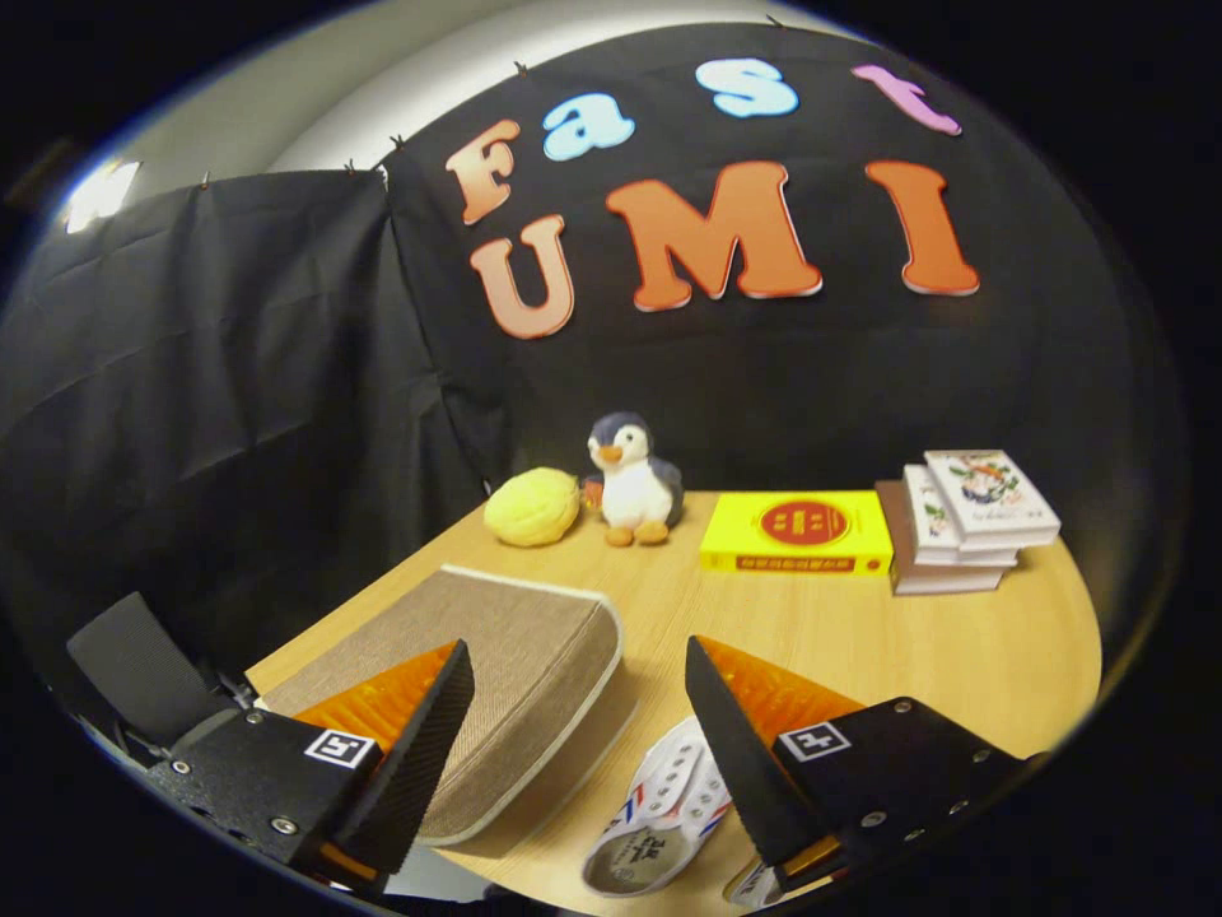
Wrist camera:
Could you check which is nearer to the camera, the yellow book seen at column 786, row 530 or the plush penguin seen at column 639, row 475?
The yellow book.
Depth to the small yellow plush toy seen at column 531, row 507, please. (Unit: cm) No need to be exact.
Roughly 67 centimeters.
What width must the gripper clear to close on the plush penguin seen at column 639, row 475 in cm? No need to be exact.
Roughly 12 centimeters.
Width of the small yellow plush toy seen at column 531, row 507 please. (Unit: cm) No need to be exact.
Roughly 16 centimeters.
